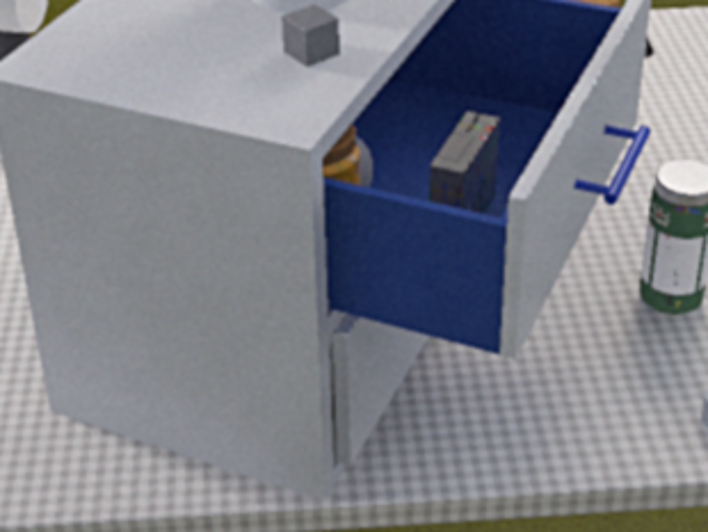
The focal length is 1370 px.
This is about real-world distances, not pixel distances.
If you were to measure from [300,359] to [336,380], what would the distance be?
4.9cm

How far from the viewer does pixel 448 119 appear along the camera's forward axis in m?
1.258

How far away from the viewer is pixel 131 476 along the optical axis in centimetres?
116.2

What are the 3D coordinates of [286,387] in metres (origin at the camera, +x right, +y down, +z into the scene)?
(-0.053, 0.094, 1.076)

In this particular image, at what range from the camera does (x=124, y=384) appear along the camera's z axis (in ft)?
3.804

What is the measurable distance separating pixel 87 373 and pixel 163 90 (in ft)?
0.967

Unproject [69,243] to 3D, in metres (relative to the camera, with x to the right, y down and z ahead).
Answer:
(-0.226, -0.018, 1.085)

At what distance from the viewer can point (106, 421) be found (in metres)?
1.199

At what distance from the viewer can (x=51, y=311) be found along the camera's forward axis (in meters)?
1.144

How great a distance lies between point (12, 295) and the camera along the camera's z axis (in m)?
1.357

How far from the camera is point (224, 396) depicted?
43.82 inches

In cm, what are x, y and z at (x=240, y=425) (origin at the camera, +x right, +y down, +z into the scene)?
(-9.3, 13.0, 112.6)

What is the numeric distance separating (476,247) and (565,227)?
0.125 meters

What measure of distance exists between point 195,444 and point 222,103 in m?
0.328

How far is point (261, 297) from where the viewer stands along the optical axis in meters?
1.030

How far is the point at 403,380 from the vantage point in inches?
49.25
